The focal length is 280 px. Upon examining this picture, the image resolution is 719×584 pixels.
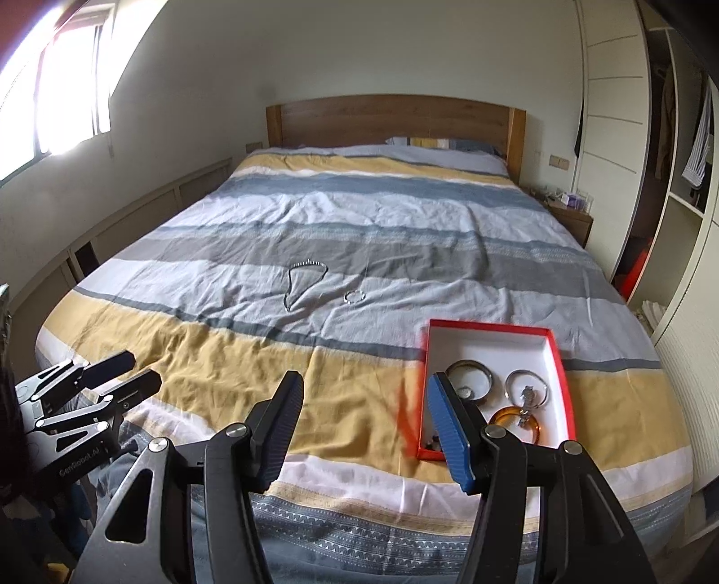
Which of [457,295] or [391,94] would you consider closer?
[457,295]

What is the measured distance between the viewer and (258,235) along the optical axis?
2.461 feet

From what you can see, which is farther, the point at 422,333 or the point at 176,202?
the point at 176,202

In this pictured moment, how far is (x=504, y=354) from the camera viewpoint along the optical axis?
0.391 m

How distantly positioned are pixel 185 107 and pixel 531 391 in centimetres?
237.2

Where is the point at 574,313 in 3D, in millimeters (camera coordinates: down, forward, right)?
(15, 444, 422)

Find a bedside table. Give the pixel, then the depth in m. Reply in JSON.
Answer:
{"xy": [571, 216], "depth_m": 1.362}

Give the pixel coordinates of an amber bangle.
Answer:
(503, 416)

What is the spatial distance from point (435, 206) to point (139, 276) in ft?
3.212

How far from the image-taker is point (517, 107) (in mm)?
1324

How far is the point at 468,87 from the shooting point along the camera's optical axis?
133.5cm

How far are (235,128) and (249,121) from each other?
15.9 cm

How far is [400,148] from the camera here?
1.497m

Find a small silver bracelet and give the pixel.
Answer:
[354,297]

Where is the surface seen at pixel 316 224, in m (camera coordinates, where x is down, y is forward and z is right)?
(-0.241, 0.791, -0.146)

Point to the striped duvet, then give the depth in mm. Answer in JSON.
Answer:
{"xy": [360, 216], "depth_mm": 833}

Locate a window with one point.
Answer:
[59,90]

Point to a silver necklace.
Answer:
[306,281]

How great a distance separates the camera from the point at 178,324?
0.447 m

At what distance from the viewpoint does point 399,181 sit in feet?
3.872

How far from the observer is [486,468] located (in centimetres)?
6.4

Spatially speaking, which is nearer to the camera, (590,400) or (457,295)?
(590,400)

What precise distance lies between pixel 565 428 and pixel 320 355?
37.1 centimetres
